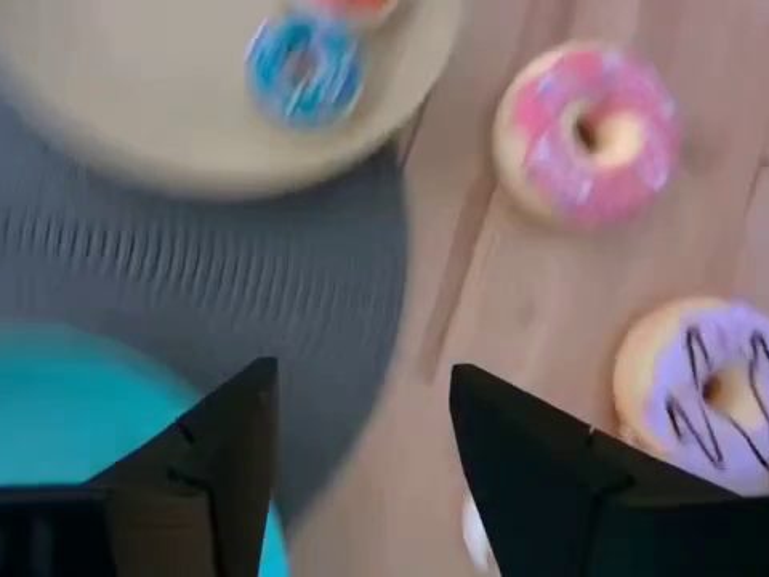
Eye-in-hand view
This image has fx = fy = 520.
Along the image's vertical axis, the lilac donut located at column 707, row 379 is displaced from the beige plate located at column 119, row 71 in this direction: down.
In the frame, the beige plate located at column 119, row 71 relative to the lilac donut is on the left.
